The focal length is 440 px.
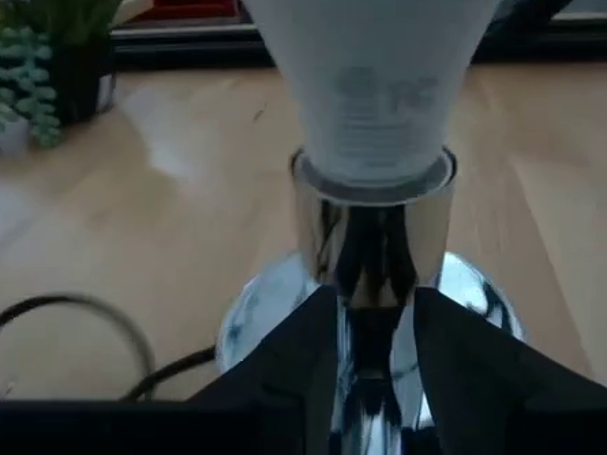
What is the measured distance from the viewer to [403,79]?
68mm

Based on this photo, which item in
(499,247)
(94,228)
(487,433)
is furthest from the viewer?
(94,228)

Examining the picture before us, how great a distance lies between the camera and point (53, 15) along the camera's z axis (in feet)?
0.994

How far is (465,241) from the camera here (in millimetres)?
195

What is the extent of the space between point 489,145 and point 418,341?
20.6cm

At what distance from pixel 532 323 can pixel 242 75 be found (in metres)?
0.337

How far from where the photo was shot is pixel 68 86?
1.057 feet

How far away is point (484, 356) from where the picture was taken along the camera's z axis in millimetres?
67

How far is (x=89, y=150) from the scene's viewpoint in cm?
31.1

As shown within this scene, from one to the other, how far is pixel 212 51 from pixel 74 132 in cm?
15.5

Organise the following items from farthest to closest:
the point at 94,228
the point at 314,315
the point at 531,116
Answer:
the point at 531,116 > the point at 94,228 > the point at 314,315

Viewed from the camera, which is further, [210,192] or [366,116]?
[210,192]

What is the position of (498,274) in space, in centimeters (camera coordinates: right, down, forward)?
(8.0, 1.9, 17.6)

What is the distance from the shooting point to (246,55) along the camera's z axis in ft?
1.373

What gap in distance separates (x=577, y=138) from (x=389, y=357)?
9.18 inches

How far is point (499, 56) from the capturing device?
38.0cm

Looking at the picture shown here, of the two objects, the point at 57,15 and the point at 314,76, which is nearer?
the point at 314,76

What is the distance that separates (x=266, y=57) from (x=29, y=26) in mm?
186

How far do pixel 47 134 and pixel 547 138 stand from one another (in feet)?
1.089

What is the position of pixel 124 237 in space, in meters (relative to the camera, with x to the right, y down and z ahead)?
(-0.088, 0.005, 0.225)

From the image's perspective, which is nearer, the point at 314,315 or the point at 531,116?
the point at 314,315

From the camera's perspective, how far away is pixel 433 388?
3.45 inches

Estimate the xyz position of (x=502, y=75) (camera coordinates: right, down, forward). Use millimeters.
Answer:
(168, -128, 360)
